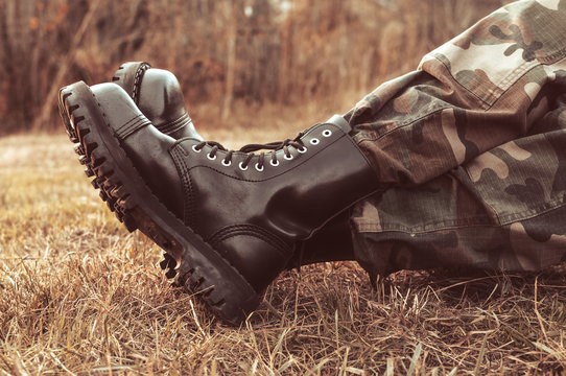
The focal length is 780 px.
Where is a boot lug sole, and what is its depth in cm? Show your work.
Position in the image: (151, 211)
Endpoints: (60, 92), (243, 320)
Size in the image = sqrt((243 - 60)**2 + (320 - 92)**2) = 292 px
Real size ~ 30.2 cm
Depth = focal length * real size / size in the image = 780 * 30.2 / 292 = 80.7 cm
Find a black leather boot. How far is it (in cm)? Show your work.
Position in the image: (216, 192)
Endpoints: (85, 151), (323, 224)
Size in the image = sqrt((323 - 85)**2 + (224 - 151)**2) = 249 px
Real size ~ 26.2 cm
Depth = focal length * real size / size in the image = 780 * 26.2 / 249 = 82.1 cm
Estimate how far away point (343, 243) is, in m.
0.86
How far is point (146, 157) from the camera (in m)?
0.82
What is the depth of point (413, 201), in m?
0.84
